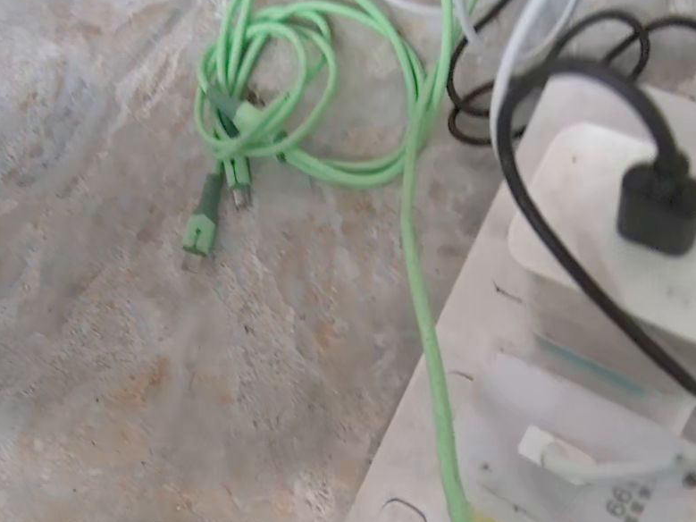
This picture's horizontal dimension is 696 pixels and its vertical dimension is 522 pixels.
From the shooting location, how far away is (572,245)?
0.123 meters

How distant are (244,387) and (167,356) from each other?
4.1 centimetres

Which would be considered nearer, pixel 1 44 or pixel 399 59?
pixel 399 59

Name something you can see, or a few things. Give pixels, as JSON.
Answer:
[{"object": "green cable", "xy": [432, 340]}]

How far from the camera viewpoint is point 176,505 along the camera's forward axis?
0.247 metres

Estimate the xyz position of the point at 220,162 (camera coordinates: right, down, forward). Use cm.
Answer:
(-5.3, -3.5, 27.7)

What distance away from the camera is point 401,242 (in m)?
0.236

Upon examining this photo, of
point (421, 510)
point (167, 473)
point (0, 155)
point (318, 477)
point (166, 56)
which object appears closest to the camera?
point (421, 510)

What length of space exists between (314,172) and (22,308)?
159 millimetres

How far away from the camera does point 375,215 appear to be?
244 mm

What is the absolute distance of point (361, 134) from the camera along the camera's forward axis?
255 mm

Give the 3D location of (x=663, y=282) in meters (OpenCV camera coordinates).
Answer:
(0.061, 0.004, 0.113)

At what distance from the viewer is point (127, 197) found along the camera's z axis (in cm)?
29.6

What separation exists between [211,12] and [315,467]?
193mm

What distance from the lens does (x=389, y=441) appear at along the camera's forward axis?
0.188 meters

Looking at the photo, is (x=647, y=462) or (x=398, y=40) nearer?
(x=647, y=462)

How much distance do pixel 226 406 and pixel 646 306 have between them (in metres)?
0.180

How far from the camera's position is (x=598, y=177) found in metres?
0.126
